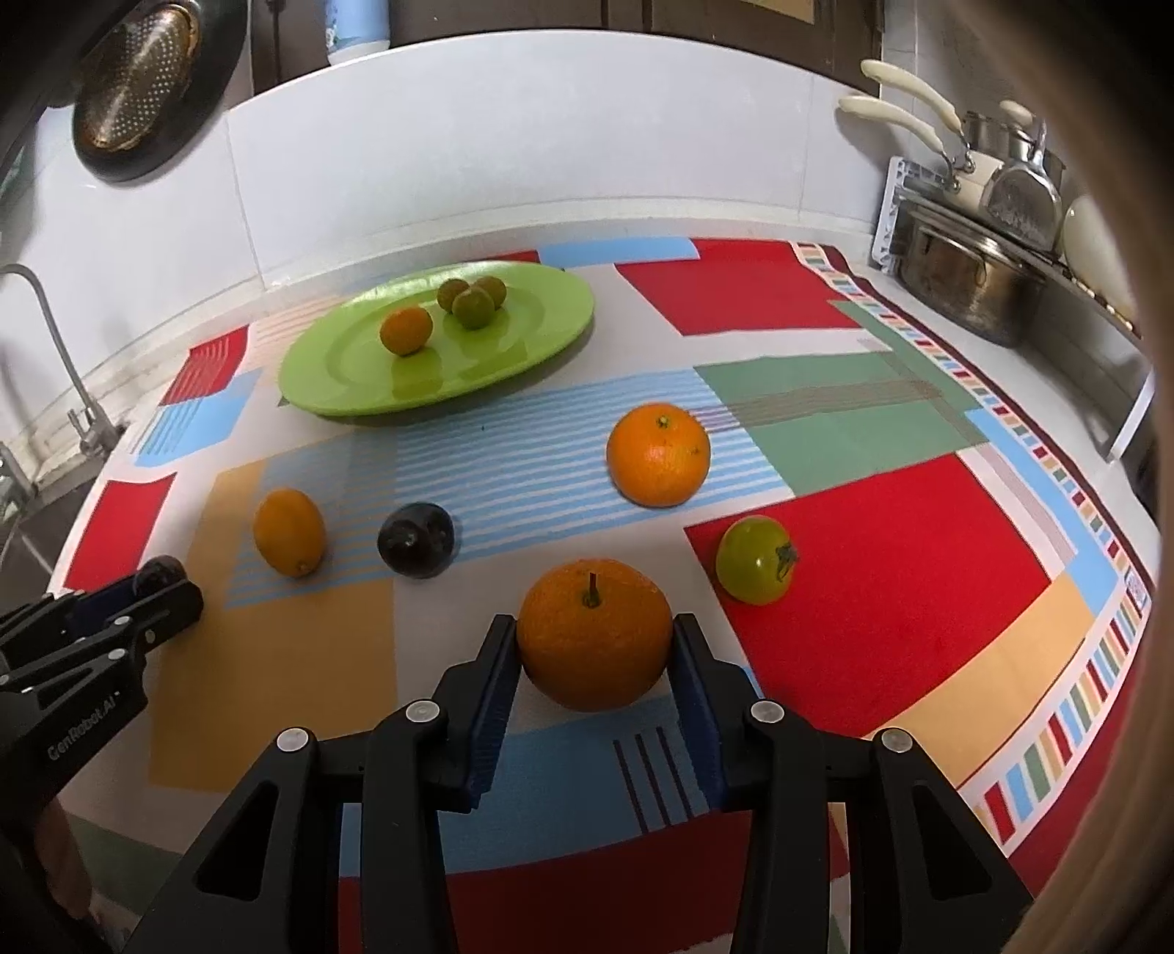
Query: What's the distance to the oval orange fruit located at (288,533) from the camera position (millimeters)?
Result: I'd say 143 millimeters.
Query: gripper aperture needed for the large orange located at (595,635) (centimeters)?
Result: Something like 3.8 centimeters.
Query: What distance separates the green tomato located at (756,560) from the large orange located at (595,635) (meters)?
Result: ~0.065 meters
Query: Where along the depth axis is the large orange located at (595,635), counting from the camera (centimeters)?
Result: Close to 10.0 centimeters.
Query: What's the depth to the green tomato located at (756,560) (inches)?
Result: 5.4 inches, roughly.
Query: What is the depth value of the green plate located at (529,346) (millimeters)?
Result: I'd say 247 millimeters.
